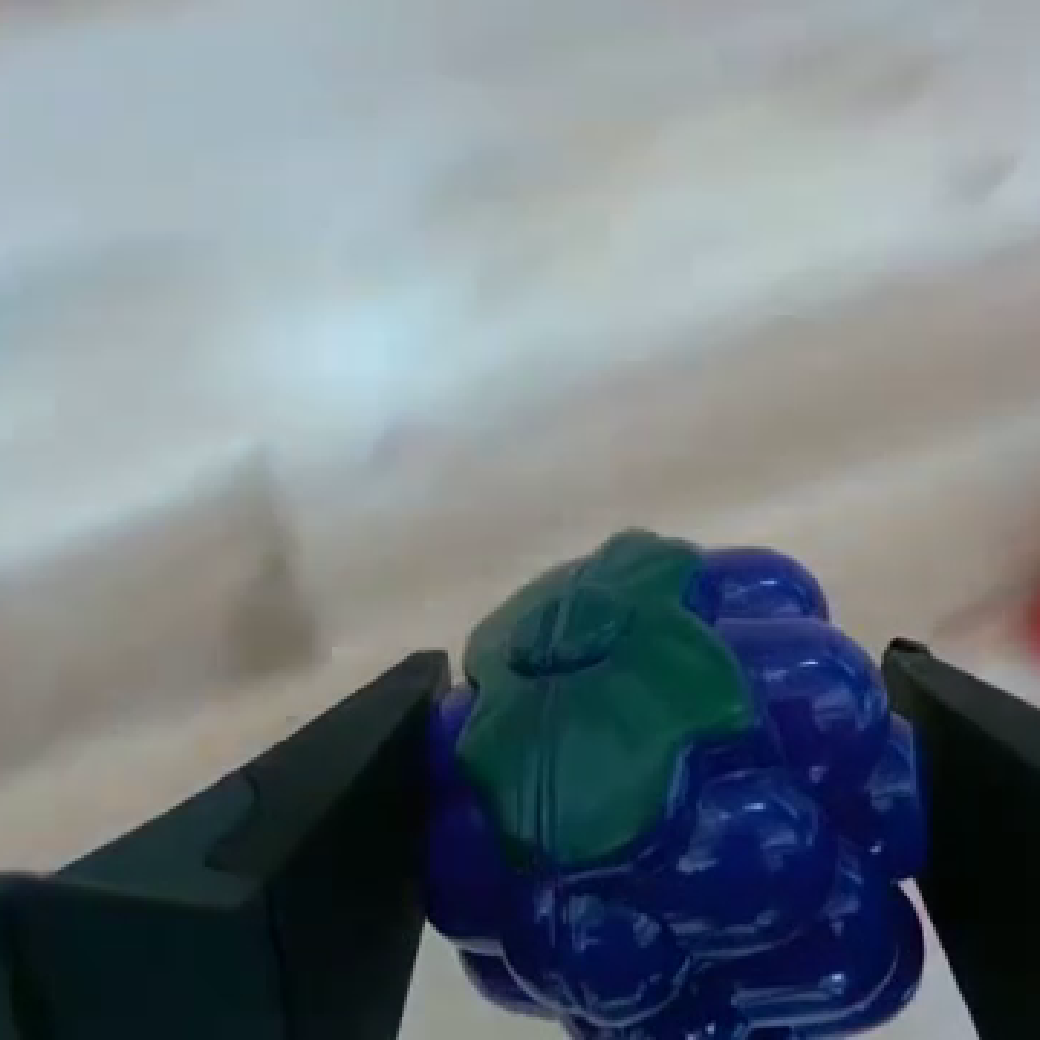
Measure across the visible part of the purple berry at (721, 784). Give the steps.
Actual size: about 4.3 cm
Edge pixels: (431, 784), (920, 784)
Size in the image = 920 - 431 = 489 px
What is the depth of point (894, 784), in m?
0.080
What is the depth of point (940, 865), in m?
0.087
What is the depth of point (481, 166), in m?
0.183
